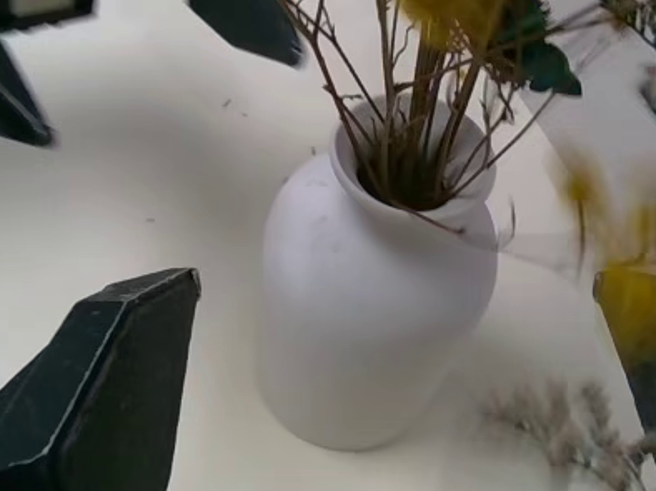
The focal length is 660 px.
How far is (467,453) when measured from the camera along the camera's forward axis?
11.42 inches

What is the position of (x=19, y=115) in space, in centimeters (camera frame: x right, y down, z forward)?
(-6.5, -2.8, 13.9)

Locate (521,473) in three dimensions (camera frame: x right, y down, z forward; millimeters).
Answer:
(85, 100, 288)

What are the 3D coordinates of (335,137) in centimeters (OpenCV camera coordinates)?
(0.2, -3.1, 19.0)

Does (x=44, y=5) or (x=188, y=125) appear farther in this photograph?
(x=188, y=125)

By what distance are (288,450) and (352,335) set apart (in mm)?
94

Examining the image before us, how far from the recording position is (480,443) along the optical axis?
293 millimetres

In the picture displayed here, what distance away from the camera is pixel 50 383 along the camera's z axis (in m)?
0.07

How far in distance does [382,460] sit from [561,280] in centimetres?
13.9

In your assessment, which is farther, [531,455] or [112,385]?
[531,455]

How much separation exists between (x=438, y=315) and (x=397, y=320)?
0.045 ft

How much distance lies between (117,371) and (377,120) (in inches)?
5.20

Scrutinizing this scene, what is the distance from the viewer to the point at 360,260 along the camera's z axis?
200mm

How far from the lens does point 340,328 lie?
0.21m

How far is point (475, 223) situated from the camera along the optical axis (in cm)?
20.3

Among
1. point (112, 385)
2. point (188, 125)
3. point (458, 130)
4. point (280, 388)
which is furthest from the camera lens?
point (188, 125)

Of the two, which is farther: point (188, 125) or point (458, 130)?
point (188, 125)

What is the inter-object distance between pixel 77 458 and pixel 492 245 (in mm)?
175

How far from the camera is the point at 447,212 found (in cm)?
19.3

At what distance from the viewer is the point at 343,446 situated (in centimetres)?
27.8

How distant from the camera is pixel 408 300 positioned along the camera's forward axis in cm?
20.3

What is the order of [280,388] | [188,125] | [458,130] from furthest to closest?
1. [188,125]
2. [280,388]
3. [458,130]

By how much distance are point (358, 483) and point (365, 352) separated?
9.2 cm
